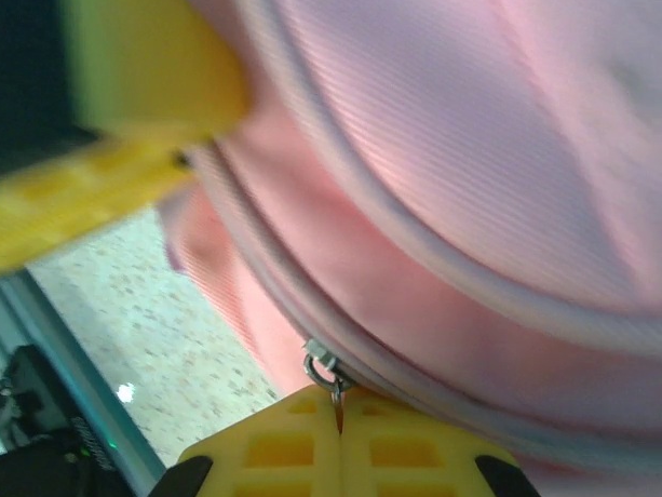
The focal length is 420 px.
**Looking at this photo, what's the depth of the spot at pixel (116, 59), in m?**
About 0.058 meters.

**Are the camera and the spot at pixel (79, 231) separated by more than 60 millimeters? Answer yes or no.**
Yes.

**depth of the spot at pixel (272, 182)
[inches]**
About 3.3 inches.

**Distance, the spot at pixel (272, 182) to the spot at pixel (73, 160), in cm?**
About 3.7 centimeters.

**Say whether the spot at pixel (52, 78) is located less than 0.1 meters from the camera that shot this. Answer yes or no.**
Yes.

